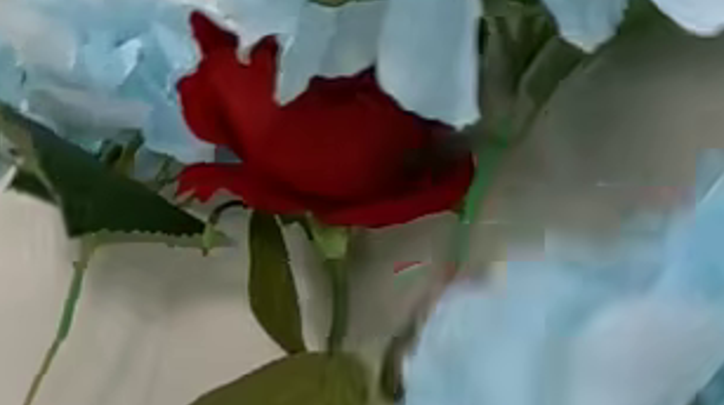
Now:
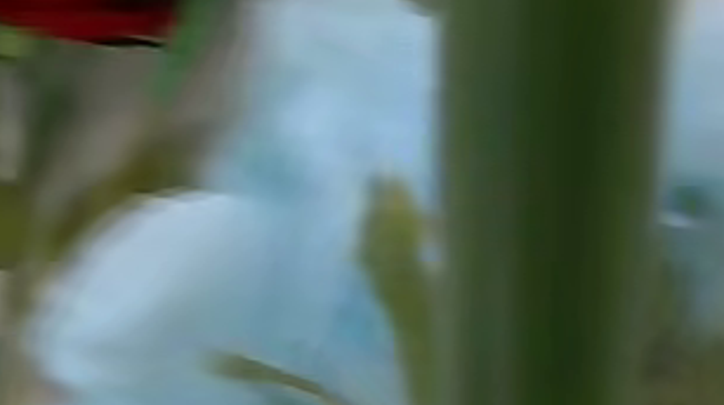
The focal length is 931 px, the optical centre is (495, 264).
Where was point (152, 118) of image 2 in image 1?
[428, 262]
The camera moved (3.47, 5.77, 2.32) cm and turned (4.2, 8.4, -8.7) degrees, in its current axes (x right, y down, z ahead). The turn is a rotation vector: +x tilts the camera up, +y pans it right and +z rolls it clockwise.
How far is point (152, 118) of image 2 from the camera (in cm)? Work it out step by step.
In image 1: (428, 262)
Lens distortion: small
Corrected for the turn = (428, 262) rotated by (-4.2, -8.4, 8.7) degrees = (284, 310)
Disparity in y = 310 - 118 = 192 px
Pixels from centre = 310 - 264 = 46 px
Depth = (focal length × move down - pixels from centre × move ahead) / disparity = (931 × 5.77 - 46 × 2.32) / 192 = (5371.87 - 106.72) / 192 = 5265.15 / 192 = 27.4 cm
